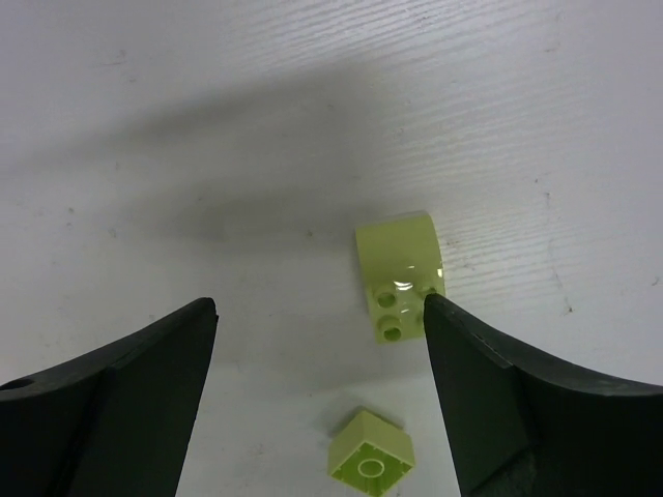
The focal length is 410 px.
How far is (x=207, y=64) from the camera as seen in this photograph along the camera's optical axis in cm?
14.8

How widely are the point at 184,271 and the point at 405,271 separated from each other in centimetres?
9.7

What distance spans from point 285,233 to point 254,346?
6.1 centimetres

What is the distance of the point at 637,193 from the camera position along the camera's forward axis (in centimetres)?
16.4

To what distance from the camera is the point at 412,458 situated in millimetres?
201

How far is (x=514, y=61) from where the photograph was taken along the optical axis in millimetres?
146

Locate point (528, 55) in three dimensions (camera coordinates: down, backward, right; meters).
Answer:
(-0.070, -0.145, 0.070)

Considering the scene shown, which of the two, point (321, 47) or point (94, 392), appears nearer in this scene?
point (94, 392)

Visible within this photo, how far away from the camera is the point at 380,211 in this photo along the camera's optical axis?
169 millimetres

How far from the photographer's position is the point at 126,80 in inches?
5.92

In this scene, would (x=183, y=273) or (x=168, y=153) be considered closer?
(x=168, y=153)

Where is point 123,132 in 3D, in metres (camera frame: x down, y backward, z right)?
(-0.046, -0.158, -0.081)

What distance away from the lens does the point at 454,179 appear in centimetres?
16.3

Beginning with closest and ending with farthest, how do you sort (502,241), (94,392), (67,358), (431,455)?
1. (94,392)
2. (502,241)
3. (67,358)
4. (431,455)

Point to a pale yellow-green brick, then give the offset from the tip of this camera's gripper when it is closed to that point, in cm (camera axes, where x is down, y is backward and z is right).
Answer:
[400,278], offset (-0.9, -1.5, 3.2)

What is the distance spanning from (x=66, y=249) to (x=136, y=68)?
8.5cm

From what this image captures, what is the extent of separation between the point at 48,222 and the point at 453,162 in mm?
171

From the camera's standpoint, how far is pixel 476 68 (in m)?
0.147
